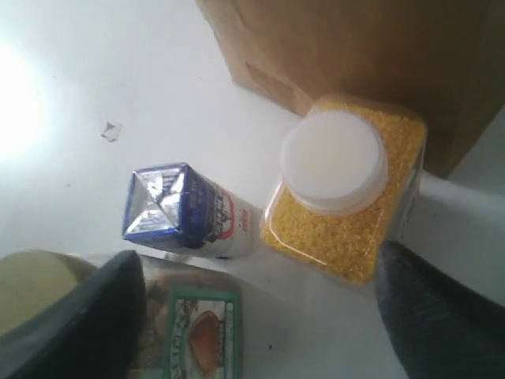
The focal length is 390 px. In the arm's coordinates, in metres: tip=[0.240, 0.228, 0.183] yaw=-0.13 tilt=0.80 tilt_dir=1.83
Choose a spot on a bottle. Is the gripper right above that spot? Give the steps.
Bottle: pixel (346, 189)
Going straight down, the gripper lands at: (338, 304)
Error right in the image: about 0.026 m
Error up in the image: about 0.036 m
Image right, in the arm's axes = (cos(yaw), sin(yaw)) = (cos(-0.13), sin(-0.13)) = (0.992, -0.130)
Image up, in the arm's axes = (-sin(yaw), cos(yaw)) = (0.130, 0.992)
Move = error right * image right + error up * image up = 0.026 * (0.992, -0.130) + 0.036 * (0.130, 0.992) = (0.030, 0.032) m
New position = tip + move = (0.240, 0.228) + (0.030, 0.032) = (0.270, 0.260) m
Length of the move = sqrt(0.030^2 + 0.032^2) = 0.044 m
Lined up (within 0.02 m)? 0.044 >= 0.02, so no
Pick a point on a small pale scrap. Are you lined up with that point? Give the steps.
Small pale scrap: pixel (113, 129)
Going straight down, the gripper lands at: (338, 304)
Error right in the image: about -0.220 m
Error up in the image: about 0.173 m
Image right, in the arm's axes = (cos(yaw), sin(yaw)) = (cos(-0.13), sin(-0.13)) = (0.992, -0.130)
Image up, in the arm's axes = (-sin(yaw), cos(yaw)) = (0.130, 0.992)
Move = error right * image right + error up * image up = -0.220 * (0.992, -0.130) + 0.173 * (0.130, 0.992) = (-0.196, 0.200) m
New position = tip + move = (0.240, 0.228) + (-0.196, 0.200) = (0.044, 0.428) m
Length of the move = sqrt((-0.196)^2 + 0.200^2) = 0.280 m
Lined up (within 0.02 m)? 0.280 >= 0.02, so no
